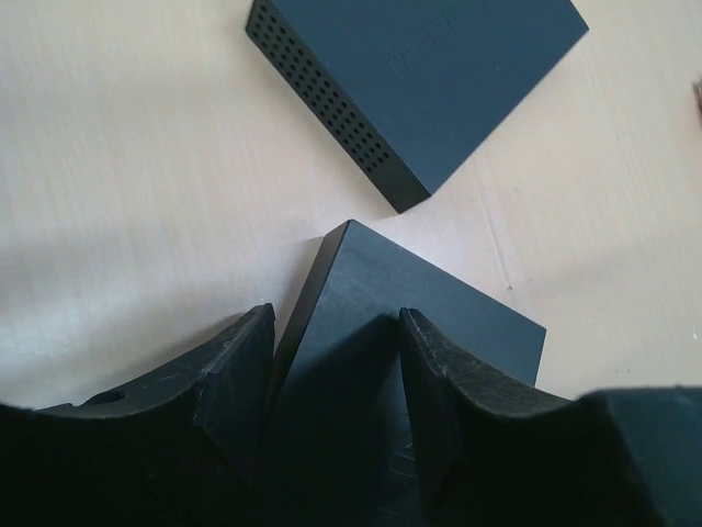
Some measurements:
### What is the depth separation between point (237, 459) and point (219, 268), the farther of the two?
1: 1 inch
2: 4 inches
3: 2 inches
3

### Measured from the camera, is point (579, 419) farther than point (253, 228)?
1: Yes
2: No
2

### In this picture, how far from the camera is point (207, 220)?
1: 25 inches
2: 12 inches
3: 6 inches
3

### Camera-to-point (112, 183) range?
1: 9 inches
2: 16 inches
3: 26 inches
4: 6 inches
4

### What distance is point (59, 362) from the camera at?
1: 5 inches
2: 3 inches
1

